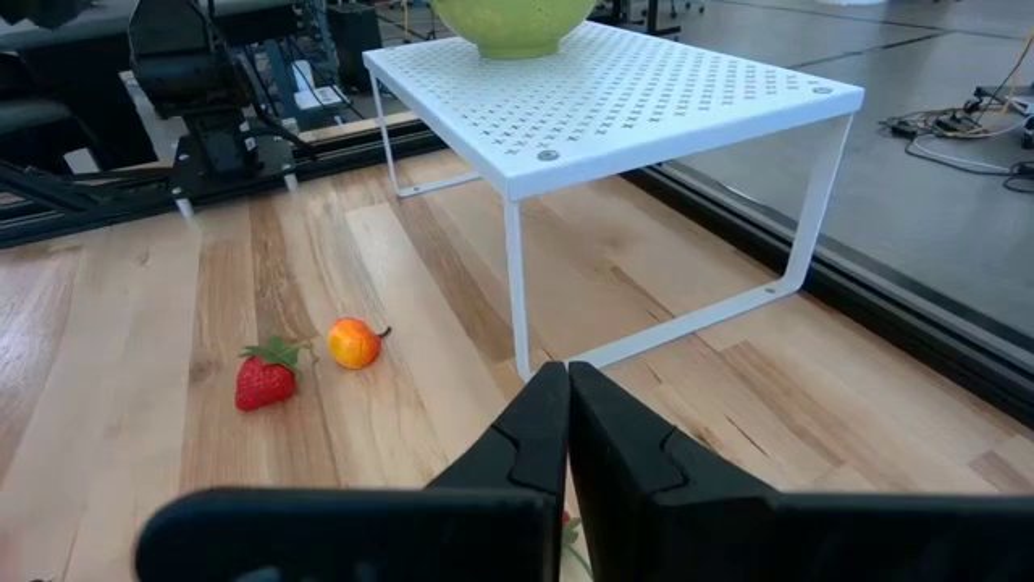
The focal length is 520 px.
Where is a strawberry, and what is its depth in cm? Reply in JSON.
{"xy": [267, 371], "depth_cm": 30.3}
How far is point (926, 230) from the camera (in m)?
2.099
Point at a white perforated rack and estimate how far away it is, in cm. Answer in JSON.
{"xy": [637, 99], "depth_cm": 30.2}
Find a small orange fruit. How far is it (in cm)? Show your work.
Location: (353, 341)
Opposite edges: (328, 336), (379, 351)
Span in pixels = sqrt((379 - 328)^2 + (351 - 336)^2) = 53 px
Real span ≈ 3.3 cm
Distance from the camera = focal length * real span / span in pixels = 520 * 3.3 / 53 = 32.4 cm
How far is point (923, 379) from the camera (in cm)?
29.8
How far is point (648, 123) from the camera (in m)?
0.268
